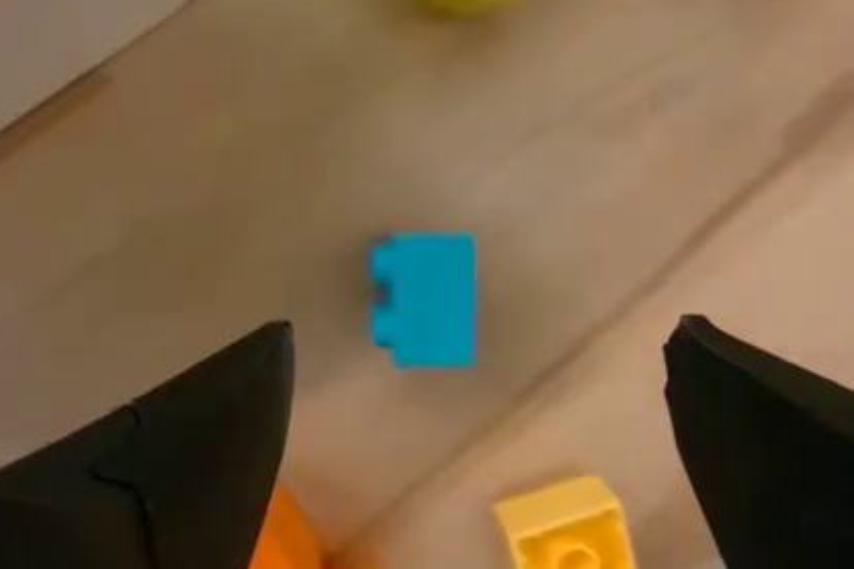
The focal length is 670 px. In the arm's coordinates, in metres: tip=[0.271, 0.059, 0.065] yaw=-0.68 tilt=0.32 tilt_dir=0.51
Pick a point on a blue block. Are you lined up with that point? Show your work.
Blue block: pixel (427, 297)
Going straight down, the gripper lands at: (436, 299)
Error right in the picture ≈ -0.002 m
Error up in the picture ≈ 0.001 m
Picture right, in the arm's axes = (cos(yaw), sin(yaw)) = (cos(-0.68), sin(-0.68)) = (0.778, -0.629)
Picture up, in the arm's axes = (-sin(yaw), cos(yaw)) = (0.629, 0.778)
Move = error right × picture right + error up × picture up = -0.002 × (0.778, -0.629) + 0.001 × (0.629, 0.778) = (-0.001, 0.002) m
Goal = tip + move = (0.271, 0.059) + (-0.001, 0.002) = (0.270, 0.061) m
Distance to move = √((-0.001)² + 0.002²) = 0.002 m
Lined up (within 0.02 m)? 0.002 < 0.02, so yes
